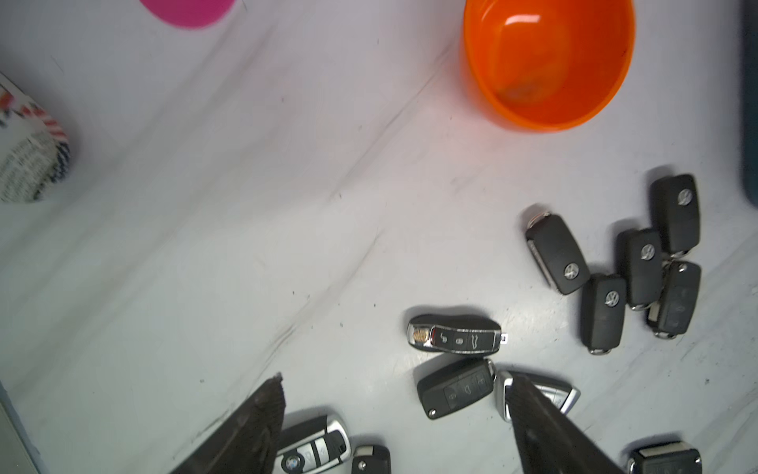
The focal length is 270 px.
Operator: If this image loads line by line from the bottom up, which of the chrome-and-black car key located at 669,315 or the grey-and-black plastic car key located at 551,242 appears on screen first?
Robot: the chrome-and-black car key
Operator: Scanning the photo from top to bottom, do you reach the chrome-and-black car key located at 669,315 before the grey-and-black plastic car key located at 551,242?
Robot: no
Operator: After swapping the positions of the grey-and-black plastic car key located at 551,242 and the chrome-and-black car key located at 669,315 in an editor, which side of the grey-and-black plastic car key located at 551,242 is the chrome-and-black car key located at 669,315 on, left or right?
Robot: left
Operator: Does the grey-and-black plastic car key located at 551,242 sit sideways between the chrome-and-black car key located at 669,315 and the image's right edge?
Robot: no
